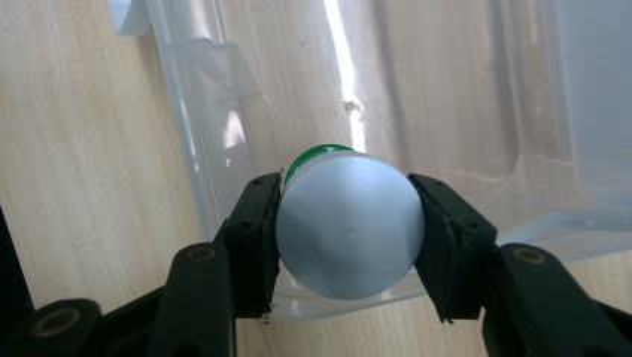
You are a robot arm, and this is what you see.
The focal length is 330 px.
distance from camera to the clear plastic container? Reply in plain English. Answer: 214 mm, roughly.
